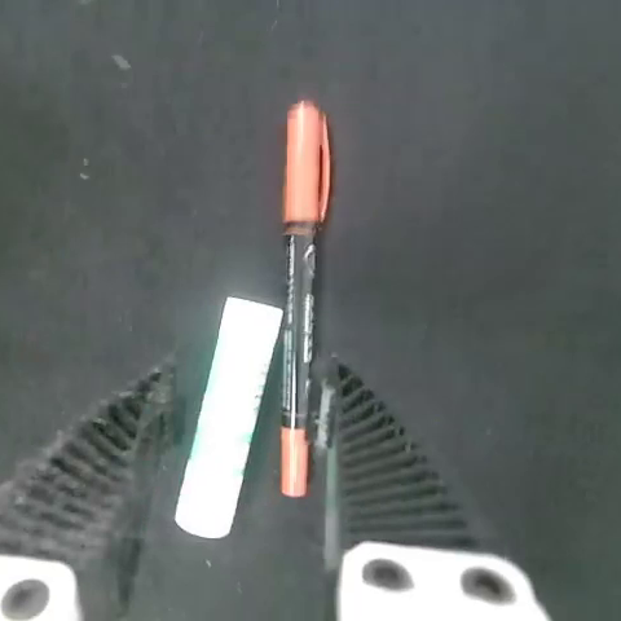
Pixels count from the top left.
Please report the distance between the lens and the orange cap seen at (x=308, y=148). Tell me briefly. 214 mm from the camera.
For my lab report, what is the width of the white glue stick seen at (x=249, y=333)? Tell me briefly. Somewhere near 20 mm.
The white glue stick seen at (x=249, y=333) — how long is it? Tell me briefly. It's 84 mm long.
What's the depth to the white glue stick seen at (x=249, y=333)? Tell me briefly. I'd estimate 205 mm.
